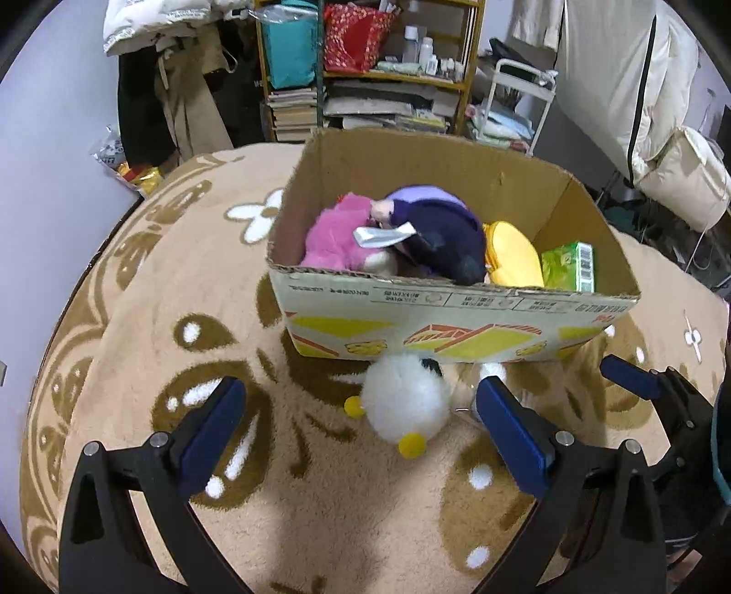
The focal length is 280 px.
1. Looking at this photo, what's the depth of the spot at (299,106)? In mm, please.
772 mm.
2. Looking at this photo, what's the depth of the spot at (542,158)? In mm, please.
1032 mm.
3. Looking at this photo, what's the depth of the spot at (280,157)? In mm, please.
374 mm.
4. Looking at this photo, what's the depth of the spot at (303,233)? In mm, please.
174 mm.
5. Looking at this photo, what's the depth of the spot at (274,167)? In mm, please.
353 mm.
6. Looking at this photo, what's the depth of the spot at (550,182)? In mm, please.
210 mm.
